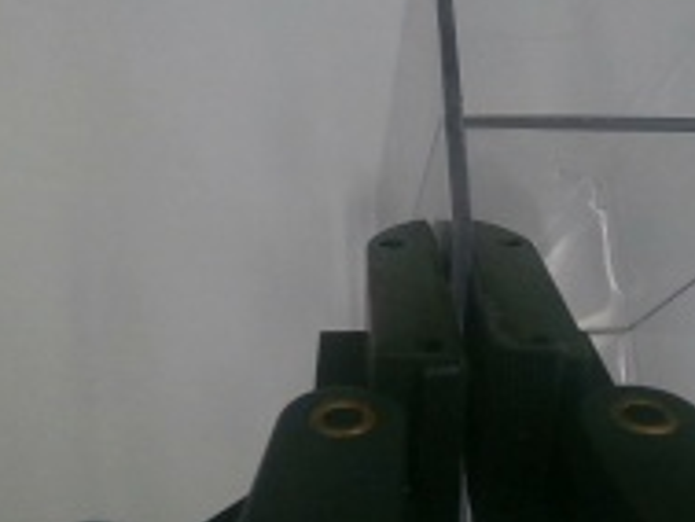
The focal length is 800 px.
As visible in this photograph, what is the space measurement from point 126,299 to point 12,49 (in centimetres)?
7.1

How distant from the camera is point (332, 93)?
21.8cm

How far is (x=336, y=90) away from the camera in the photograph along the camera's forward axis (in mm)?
219

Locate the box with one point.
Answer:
[682, 16]

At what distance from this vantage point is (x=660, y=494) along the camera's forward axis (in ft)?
0.20

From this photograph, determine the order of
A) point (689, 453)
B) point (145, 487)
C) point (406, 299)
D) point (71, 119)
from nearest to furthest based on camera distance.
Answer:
point (689, 453) → point (406, 299) → point (145, 487) → point (71, 119)

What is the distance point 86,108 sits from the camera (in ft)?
0.65

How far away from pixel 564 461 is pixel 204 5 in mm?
179

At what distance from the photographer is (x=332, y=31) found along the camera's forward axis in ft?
0.74

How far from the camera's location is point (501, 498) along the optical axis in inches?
3.04

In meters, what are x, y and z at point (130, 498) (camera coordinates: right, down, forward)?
(-0.046, 0.050, 0.171)

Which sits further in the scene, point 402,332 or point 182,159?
point 182,159

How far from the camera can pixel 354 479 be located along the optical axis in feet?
0.21

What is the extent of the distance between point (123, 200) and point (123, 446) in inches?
2.28

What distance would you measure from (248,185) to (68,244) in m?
0.05

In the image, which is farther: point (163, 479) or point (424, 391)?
point (163, 479)

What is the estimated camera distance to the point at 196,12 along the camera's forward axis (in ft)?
0.71

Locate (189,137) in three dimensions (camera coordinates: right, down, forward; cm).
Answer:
(-4.0, -3.1, 20.3)
